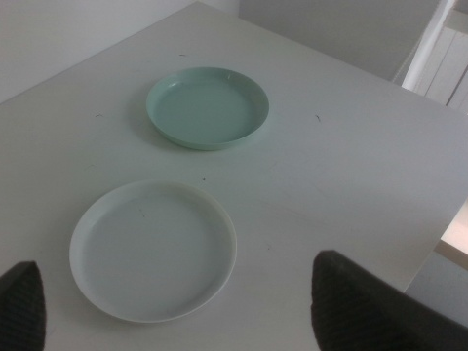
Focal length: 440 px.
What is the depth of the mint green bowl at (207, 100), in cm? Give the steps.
Actual span ≈ 18.8 cm
Edges: (147, 108), (268, 108)
Span in pixels = 268 - 147 = 121 px
Distance = focal length × actual span / span in pixels = 440 × 18.8 / 121 = 68.4 cm
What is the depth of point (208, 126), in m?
0.680
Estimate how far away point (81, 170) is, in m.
0.616
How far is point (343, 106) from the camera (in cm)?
70.8
